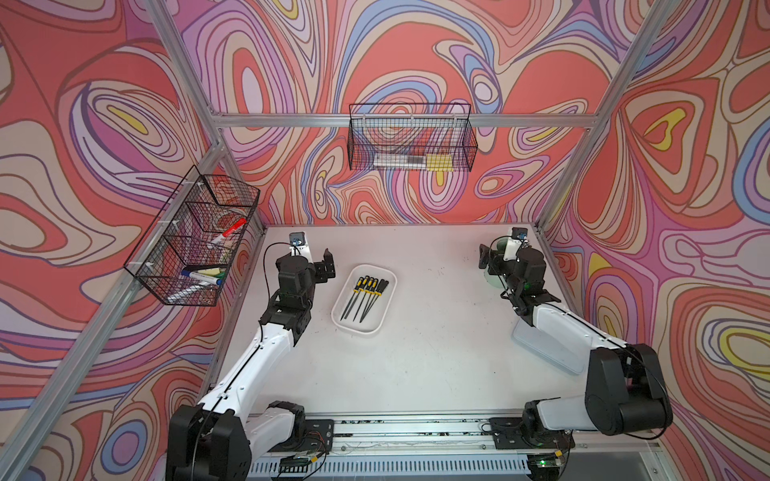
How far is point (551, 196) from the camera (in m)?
1.156
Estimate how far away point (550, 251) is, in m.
1.204
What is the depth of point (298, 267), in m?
0.605
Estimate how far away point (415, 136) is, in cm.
98.4
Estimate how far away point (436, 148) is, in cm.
101.8
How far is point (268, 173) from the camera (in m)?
1.081
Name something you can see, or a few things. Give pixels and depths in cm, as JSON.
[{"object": "clear tube in basket", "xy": [418, 161], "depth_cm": 83.2}, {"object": "yellow box in basket", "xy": [446, 161], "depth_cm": 93.1}]
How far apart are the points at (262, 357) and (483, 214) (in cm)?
102.5
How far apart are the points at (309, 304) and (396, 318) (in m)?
0.390
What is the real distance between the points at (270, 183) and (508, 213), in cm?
96.8
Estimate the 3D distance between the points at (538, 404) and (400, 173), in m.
0.822
